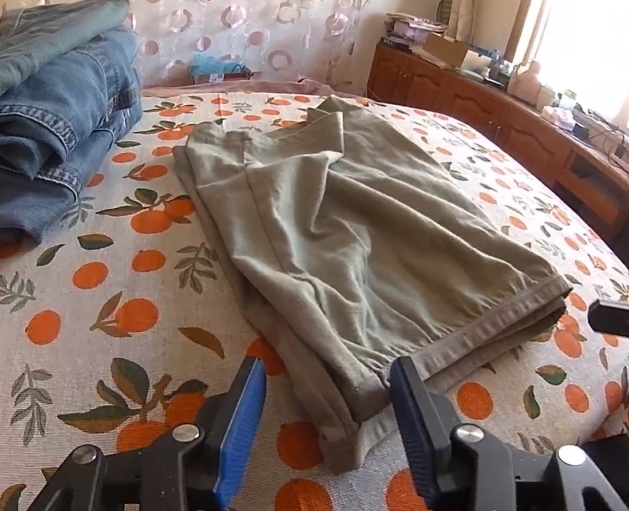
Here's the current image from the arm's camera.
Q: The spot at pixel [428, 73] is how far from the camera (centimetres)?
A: 171 centimeters
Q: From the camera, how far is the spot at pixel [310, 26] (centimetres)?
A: 181 centimeters
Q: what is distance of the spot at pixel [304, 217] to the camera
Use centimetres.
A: 20 centimeters
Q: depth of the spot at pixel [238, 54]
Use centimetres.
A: 180 centimeters
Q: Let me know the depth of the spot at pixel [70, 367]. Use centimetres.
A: 12 centimeters
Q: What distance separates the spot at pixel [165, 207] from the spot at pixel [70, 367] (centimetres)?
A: 12 centimeters
